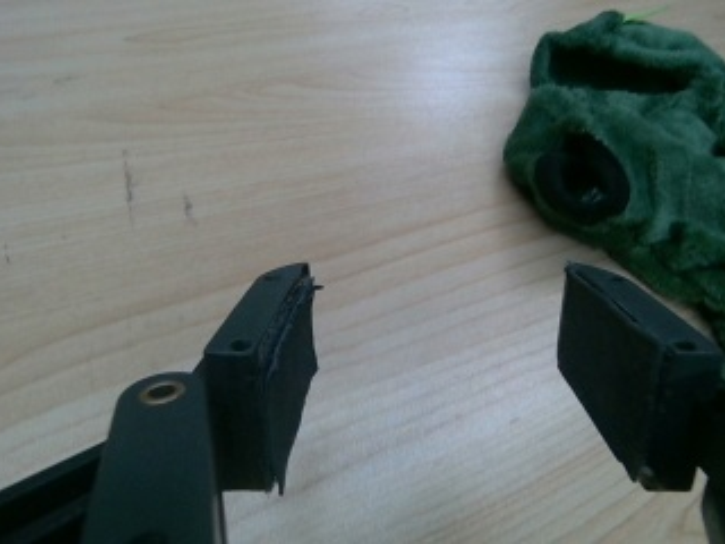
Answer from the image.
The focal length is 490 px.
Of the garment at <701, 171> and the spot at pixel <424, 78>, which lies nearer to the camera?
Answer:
The garment at <701, 171> is nearer the lens.
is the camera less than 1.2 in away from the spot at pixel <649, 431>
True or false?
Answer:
false
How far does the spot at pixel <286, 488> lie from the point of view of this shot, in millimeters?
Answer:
Approximately 147 mm.
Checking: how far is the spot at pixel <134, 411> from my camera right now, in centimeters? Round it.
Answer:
Roughly 7 cm.
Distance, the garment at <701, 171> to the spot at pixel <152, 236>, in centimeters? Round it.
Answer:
About 21 cm.
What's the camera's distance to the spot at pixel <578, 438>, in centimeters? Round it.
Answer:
It's about 16 cm away.
